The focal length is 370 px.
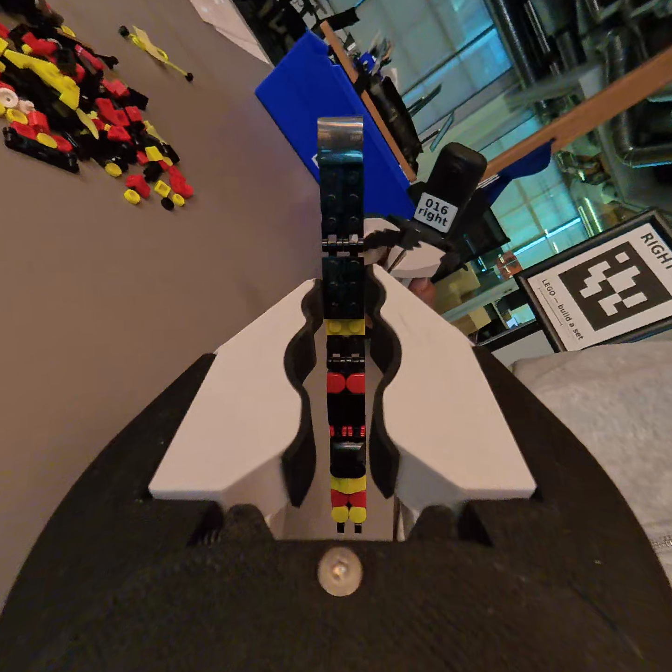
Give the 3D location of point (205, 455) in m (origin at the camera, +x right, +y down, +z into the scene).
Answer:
(-0.024, 0.022, 0.072)

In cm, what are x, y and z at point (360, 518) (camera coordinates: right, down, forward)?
(1.1, 7.7, 16.5)

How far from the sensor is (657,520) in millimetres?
262

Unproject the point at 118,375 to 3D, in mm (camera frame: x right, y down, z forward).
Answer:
(-91, 15, 160)

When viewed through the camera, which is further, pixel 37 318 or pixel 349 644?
pixel 37 318

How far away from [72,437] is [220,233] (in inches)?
6.94

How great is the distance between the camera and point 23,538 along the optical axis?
115 mm

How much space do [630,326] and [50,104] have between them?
950 millimetres

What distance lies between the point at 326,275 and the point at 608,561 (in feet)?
0.347

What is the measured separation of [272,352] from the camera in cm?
9.6

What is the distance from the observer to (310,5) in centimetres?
364.5

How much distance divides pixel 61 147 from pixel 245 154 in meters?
0.222

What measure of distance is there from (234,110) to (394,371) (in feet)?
1.376

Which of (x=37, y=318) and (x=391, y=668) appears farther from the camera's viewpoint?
(x=37, y=318)

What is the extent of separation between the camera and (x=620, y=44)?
2.973m

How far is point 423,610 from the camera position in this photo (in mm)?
48

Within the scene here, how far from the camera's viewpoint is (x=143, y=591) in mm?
51

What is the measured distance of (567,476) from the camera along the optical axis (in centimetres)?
6.7

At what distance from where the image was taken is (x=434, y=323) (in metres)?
0.105

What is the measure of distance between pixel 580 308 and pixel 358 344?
855mm
